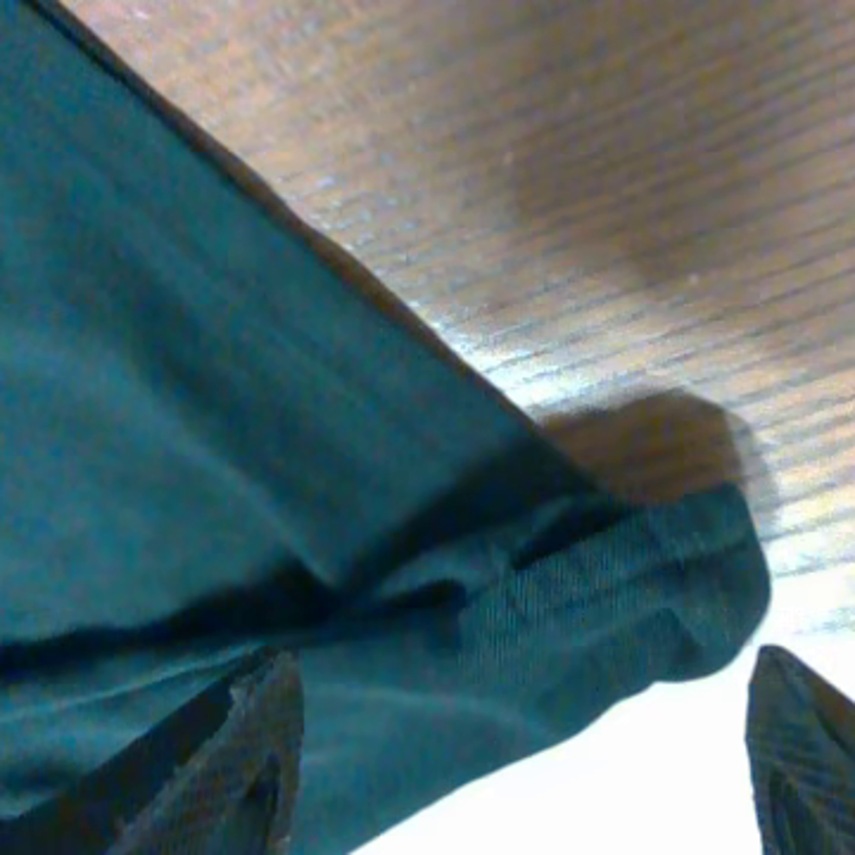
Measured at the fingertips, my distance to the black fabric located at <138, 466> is 10.8 centimetres.
